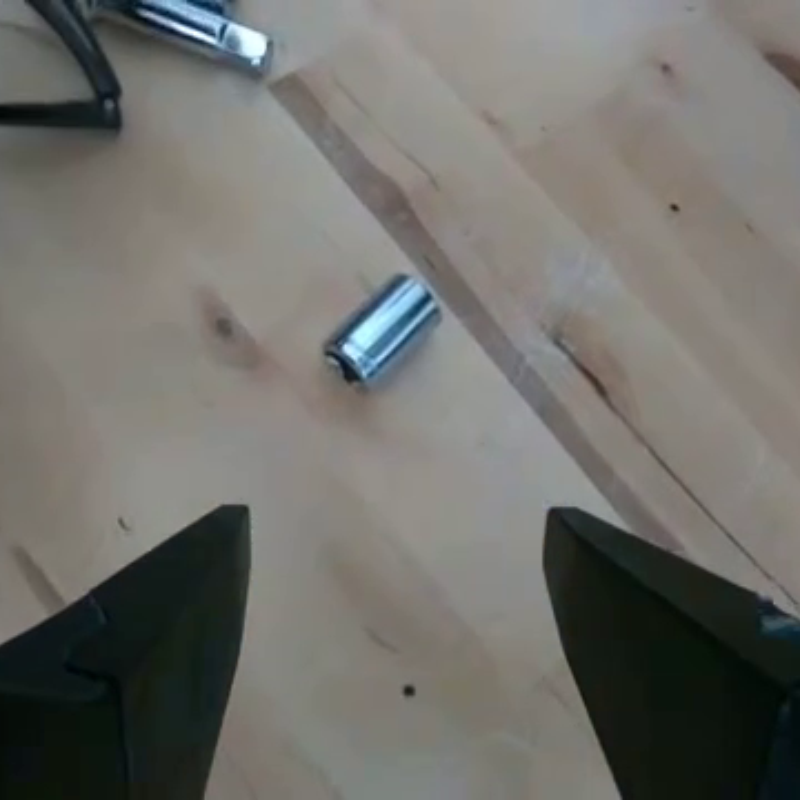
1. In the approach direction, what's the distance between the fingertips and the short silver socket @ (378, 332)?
About 6.7 centimetres
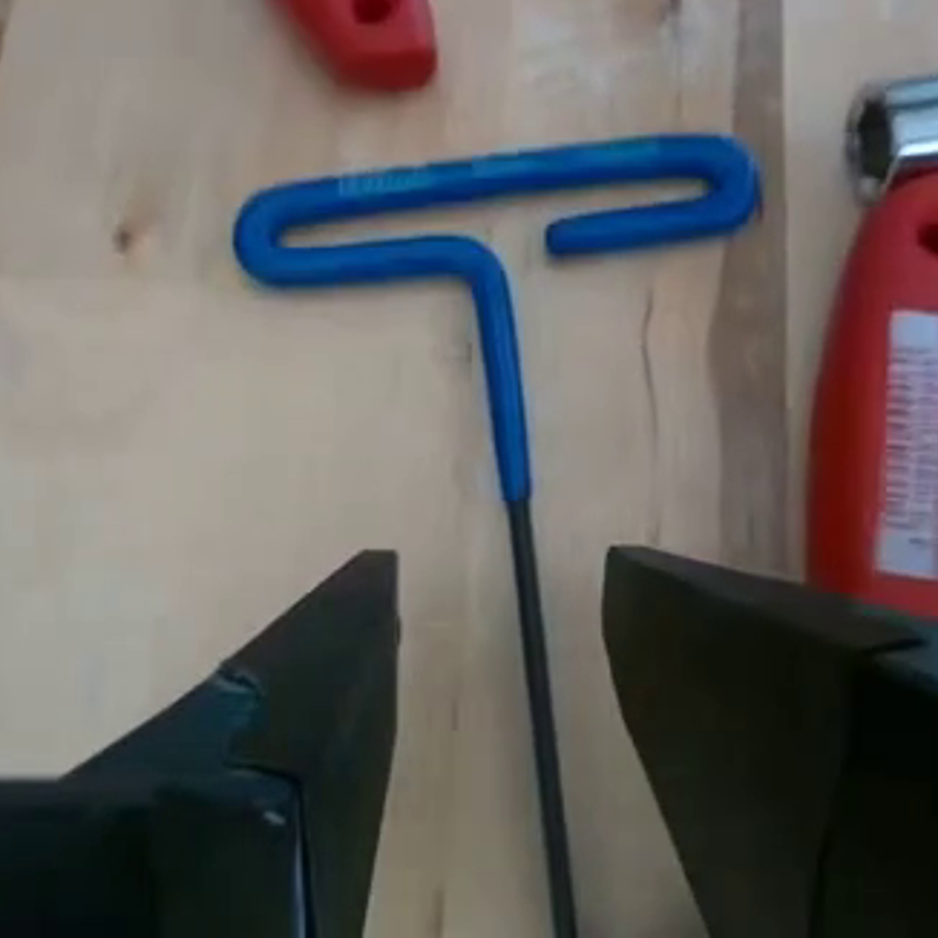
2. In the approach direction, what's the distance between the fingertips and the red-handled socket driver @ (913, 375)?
About 1.7 centimetres
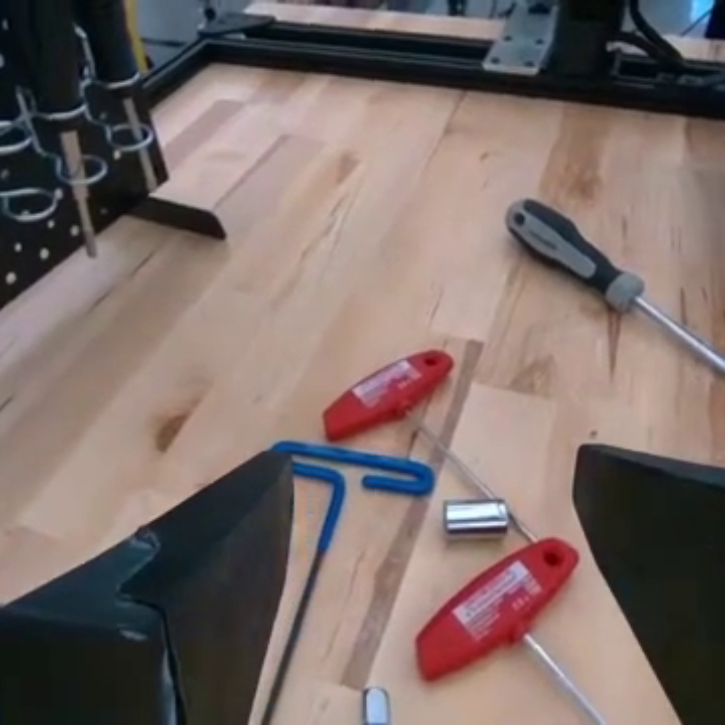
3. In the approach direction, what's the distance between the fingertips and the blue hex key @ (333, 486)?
About 16.8 centimetres
